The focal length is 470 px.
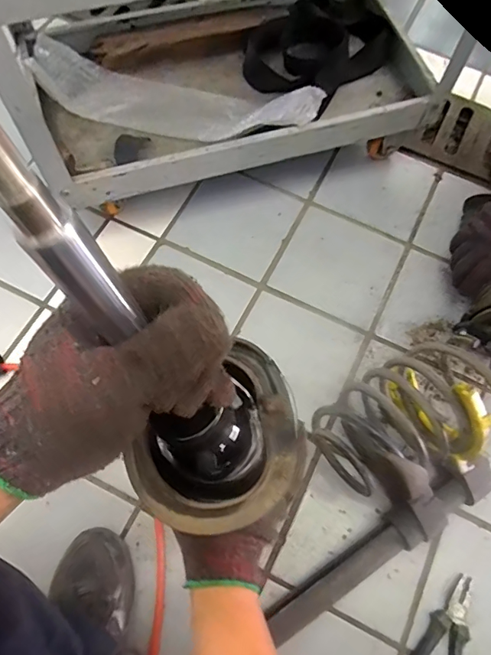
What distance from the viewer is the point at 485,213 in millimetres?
767

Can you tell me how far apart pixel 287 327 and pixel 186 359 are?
640 mm

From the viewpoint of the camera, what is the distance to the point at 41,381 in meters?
0.218

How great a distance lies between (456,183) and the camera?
3.282 feet

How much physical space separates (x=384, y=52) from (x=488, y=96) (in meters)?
0.385

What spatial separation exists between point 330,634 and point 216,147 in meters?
0.754

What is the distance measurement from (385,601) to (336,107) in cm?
86.2

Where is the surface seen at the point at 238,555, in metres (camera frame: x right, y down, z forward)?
(-0.005, 0.187, 0.373)

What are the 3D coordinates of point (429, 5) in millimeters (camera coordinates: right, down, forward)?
(500, -872, 1308)

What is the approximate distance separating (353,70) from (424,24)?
0.554 metres

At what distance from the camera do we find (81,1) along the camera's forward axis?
537mm

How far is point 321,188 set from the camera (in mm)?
967

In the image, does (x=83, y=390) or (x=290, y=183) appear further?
(x=290, y=183)

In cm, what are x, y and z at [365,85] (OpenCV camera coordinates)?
(24.0, -48.0, 95.1)

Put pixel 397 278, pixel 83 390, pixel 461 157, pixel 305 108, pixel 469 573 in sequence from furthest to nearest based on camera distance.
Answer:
1. pixel 461 157
2. pixel 397 278
3. pixel 305 108
4. pixel 469 573
5. pixel 83 390

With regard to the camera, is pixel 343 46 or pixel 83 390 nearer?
pixel 83 390

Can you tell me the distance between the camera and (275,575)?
0.653 meters

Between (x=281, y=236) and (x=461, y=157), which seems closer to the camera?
(x=281, y=236)

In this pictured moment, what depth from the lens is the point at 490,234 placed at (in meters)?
0.747

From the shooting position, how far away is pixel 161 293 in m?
0.230

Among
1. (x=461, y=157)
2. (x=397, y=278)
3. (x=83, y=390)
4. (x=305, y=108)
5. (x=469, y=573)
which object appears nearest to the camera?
(x=83, y=390)

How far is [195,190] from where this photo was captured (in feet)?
3.066

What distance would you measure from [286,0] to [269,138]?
410 millimetres
